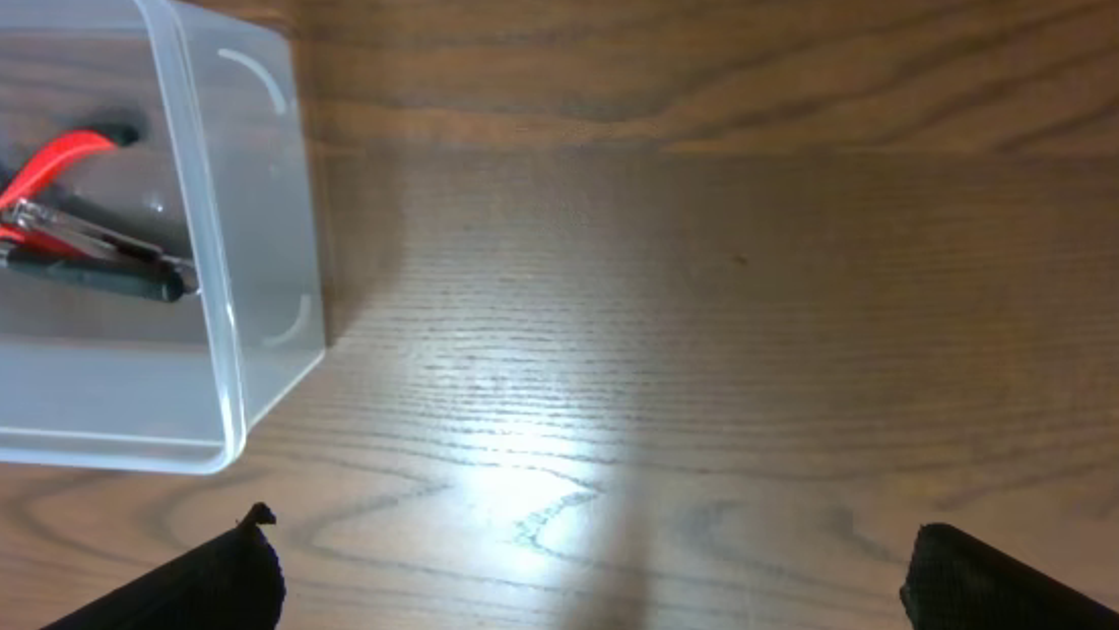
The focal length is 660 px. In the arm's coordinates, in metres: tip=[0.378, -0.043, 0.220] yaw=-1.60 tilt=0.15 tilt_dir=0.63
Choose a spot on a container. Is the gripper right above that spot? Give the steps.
Container: pixel (98, 381)
Spot straight below the gripper: (635, 264)
Error right in the picture ~ -0.270 m
Error up in the picture ~ -0.060 m
Picture right, in the arm's axes = (cos(yaw), sin(yaw)) = (cos(-1.60), sin(-1.60)) = (-0.029, -1.000)
Picture up, in the arm's axes = (-sin(yaw), cos(yaw)) = (1.000, -0.029)
Move = error right * picture right + error up * picture up = -0.270 * (-0.029, -1.000) + (-0.060) * (1.000, -0.029) = (-0.052, 0.272) m
Target = tip + move = (0.378, -0.043) + (-0.052, 0.272) = (0.326, 0.229) m
Length of the move = sqrt((-0.052)**2 + 0.272**2) = 0.277 m
Lined up (within 0.02 m)? 0.277 >= 0.02, so no
